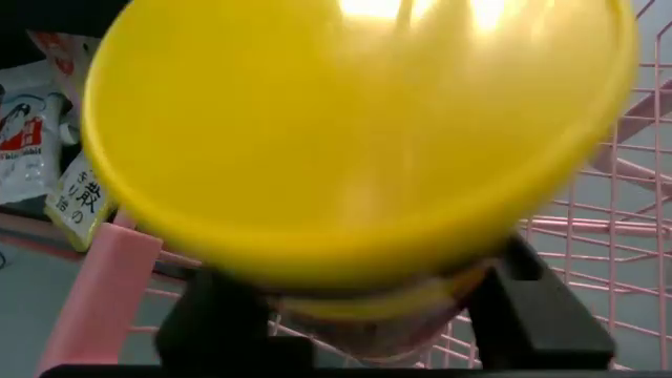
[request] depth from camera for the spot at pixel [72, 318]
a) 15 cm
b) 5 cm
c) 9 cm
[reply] a) 15 cm
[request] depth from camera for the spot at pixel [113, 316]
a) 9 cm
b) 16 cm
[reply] b) 16 cm
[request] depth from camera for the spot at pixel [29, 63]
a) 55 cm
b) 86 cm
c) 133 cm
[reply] a) 55 cm
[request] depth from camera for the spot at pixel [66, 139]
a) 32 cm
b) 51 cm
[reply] b) 51 cm
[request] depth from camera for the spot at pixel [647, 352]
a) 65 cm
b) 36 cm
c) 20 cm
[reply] a) 65 cm
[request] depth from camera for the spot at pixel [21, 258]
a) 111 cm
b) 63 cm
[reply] a) 111 cm
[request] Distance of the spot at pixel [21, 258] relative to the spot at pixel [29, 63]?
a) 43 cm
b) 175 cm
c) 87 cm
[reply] c) 87 cm
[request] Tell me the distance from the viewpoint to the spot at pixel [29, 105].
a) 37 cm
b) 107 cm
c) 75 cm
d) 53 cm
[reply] d) 53 cm
